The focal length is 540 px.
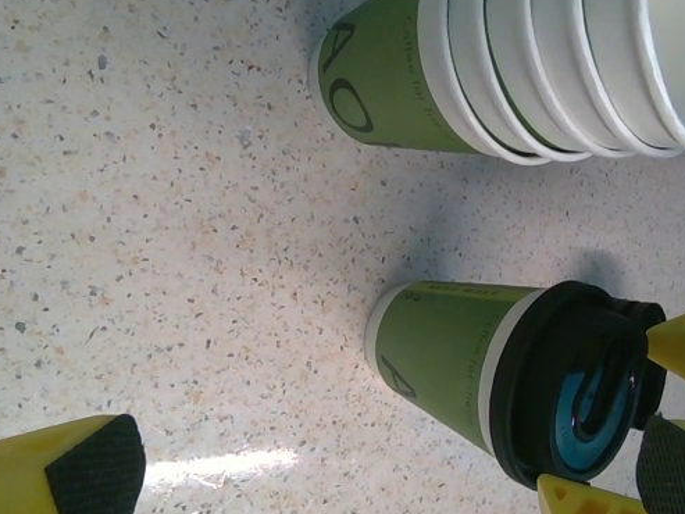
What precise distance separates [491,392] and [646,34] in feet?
0.45

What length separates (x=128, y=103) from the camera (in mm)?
222

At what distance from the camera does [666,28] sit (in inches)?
5.33

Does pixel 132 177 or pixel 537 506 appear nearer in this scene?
pixel 132 177

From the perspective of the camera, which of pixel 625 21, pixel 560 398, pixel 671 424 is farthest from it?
pixel 560 398

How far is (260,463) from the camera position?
27.2 cm

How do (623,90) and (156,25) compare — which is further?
(156,25)

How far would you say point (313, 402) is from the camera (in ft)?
0.94

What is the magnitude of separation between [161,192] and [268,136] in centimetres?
5.6

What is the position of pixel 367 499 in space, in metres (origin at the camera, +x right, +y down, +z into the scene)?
(0.015, 0.139, 0.312)

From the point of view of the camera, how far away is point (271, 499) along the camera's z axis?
10.93 inches

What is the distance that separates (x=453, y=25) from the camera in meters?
0.16

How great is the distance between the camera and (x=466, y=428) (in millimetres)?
225

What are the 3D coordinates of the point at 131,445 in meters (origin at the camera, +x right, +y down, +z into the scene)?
(-0.035, 0.031, 0.093)

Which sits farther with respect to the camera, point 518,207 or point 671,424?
point 518,207

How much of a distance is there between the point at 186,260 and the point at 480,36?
15.4 cm

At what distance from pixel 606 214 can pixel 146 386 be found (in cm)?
35.8

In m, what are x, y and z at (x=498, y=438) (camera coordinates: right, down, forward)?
(0.059, 0.069, 0.203)

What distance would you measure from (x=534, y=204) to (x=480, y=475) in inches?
7.48

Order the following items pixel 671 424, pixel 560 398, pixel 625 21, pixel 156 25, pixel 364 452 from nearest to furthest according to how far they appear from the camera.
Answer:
pixel 671 424, pixel 625 21, pixel 560 398, pixel 156 25, pixel 364 452

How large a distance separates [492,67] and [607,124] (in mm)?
38

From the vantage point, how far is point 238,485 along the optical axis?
0.27 metres

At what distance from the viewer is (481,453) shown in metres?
0.36
